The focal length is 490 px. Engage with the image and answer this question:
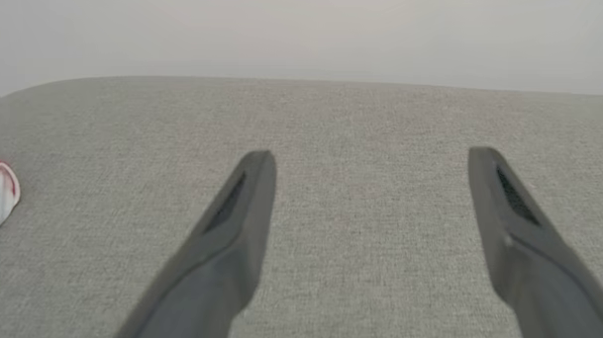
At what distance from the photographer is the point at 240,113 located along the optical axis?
398 mm

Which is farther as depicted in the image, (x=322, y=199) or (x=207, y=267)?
(x=322, y=199)

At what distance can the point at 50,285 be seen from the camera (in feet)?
0.919

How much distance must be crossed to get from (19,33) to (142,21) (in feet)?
0.484

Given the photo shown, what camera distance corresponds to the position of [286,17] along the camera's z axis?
0.572 m

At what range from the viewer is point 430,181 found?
310 millimetres

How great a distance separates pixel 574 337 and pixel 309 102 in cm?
35.6

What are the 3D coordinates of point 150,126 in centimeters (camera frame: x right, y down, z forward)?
(-11.4, -3.5, 39.4)

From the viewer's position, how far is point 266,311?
0.831ft

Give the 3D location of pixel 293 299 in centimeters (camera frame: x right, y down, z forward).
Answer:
(-0.3, 6.3, 25.6)

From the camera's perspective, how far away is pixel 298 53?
60.1 cm

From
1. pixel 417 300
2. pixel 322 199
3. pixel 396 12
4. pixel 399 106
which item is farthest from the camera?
pixel 396 12

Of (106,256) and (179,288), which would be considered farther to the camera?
(106,256)

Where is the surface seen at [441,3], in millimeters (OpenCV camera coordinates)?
(166, -198, 549)

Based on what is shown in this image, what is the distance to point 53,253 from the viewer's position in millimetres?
297

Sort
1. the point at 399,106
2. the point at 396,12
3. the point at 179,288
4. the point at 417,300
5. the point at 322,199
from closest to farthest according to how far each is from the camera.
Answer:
1. the point at 179,288
2. the point at 417,300
3. the point at 322,199
4. the point at 399,106
5. the point at 396,12

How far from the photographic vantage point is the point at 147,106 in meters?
0.422

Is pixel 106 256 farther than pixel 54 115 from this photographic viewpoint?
No

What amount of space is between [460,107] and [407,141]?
0.070 m

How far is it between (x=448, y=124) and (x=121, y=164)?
23.3 centimetres

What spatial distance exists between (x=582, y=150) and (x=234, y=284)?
0.320 m

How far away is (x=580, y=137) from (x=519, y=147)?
52 mm

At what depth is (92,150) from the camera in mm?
374
